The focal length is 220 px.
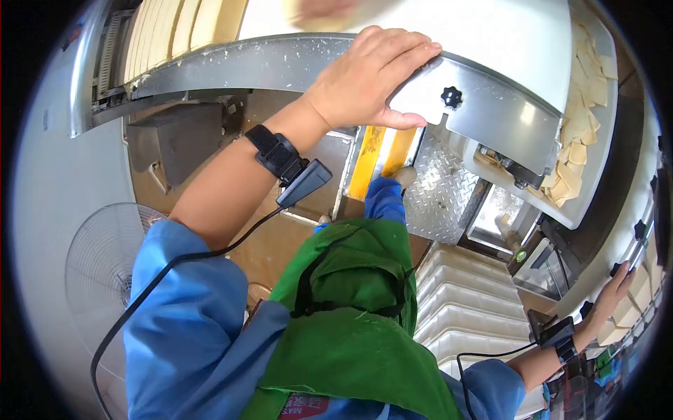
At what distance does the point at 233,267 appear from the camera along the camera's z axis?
215 mm

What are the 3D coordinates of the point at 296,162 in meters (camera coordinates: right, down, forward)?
(-0.052, -0.060, 0.229)

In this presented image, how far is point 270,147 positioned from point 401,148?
0.931 metres

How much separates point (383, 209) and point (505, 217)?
872 millimetres

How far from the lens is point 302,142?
21.3cm

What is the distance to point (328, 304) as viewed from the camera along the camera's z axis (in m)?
0.345

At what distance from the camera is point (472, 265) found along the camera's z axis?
3.591ft

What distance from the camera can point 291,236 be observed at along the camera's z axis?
5.914 ft

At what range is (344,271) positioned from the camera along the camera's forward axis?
0.453 meters

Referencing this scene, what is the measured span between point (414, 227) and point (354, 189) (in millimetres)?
404

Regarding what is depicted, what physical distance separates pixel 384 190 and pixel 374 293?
621mm

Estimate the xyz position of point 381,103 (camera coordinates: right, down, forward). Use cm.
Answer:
(3.6, -11.1, 18.7)

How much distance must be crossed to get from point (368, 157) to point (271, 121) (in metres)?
0.907

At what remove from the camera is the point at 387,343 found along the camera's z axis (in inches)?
7.72

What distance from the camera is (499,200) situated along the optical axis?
3.364 feet

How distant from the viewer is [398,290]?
1.440ft

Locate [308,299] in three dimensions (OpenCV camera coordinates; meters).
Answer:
(-0.063, 0.147, 0.364)
